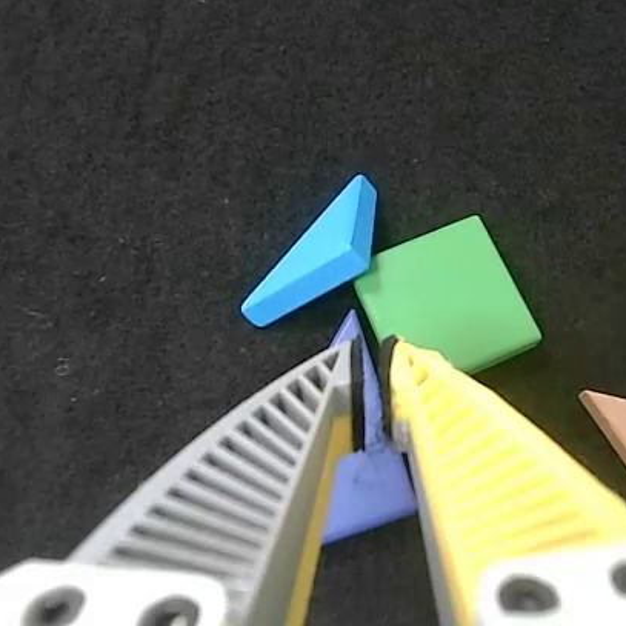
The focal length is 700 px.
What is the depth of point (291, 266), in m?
0.17
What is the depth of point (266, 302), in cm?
16.8
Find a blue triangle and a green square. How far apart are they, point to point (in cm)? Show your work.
Blue triangle: pixel (329, 256), depth ~ 16.2 cm
Green square: pixel (439, 291), depth ~ 16.8 cm
Offset in the image plane ~ 2.7 cm
Depth offset = 16.8 - 16.2 = 0.6 cm
Total distance = sqrt(offset in the image plane**2 + depth offset**2) = sqrt(2.7**2 + 0.6**2) = 2.8 cm
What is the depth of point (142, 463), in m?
0.16
